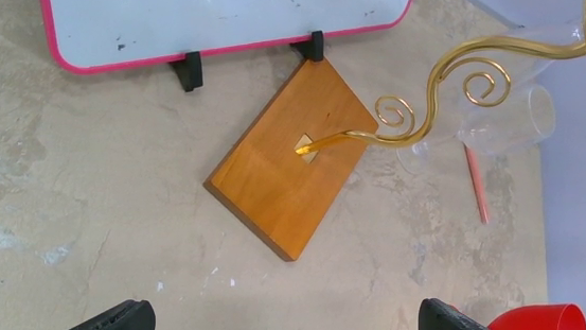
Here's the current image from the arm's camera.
Operator: Distance, please: fingertips to the whiteboard located at (127, 20). Give it in cm. A rough figure will do.
Robot: around 31 centimeters
